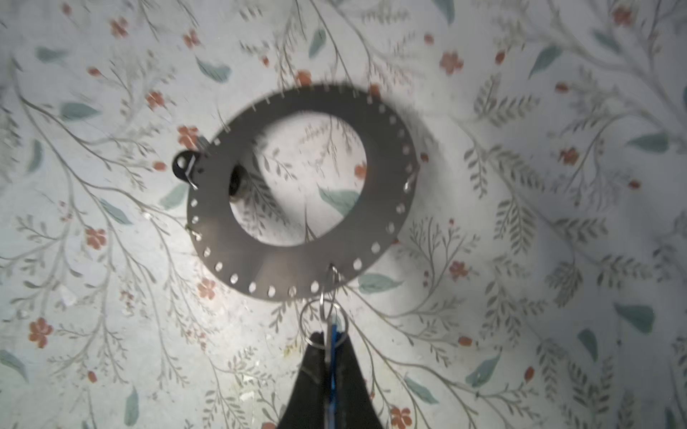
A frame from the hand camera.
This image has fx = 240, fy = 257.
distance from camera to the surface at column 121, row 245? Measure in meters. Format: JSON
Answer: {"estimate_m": 0.174}
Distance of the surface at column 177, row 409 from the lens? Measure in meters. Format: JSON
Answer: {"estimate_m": 0.171}
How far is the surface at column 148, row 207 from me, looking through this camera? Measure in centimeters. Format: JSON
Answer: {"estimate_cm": 17.5}
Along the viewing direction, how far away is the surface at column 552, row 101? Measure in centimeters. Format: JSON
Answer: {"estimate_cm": 17.7}
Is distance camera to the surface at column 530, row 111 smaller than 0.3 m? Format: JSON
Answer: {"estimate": true}
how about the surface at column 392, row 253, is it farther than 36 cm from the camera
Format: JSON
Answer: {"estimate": false}
